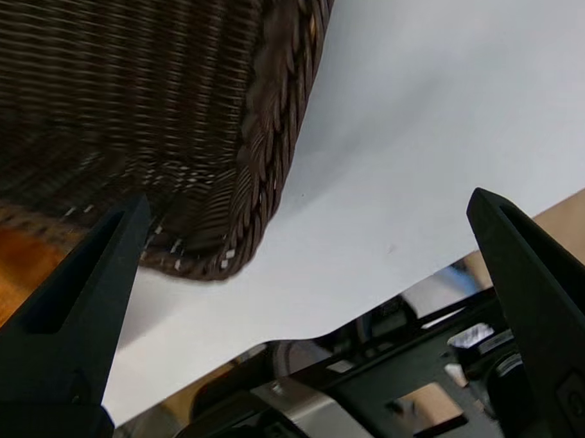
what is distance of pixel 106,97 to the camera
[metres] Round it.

0.28 meters.

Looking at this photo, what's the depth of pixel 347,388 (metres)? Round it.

0.34 meters.

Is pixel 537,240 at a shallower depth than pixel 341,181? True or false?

True.

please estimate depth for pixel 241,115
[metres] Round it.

0.28 meters.

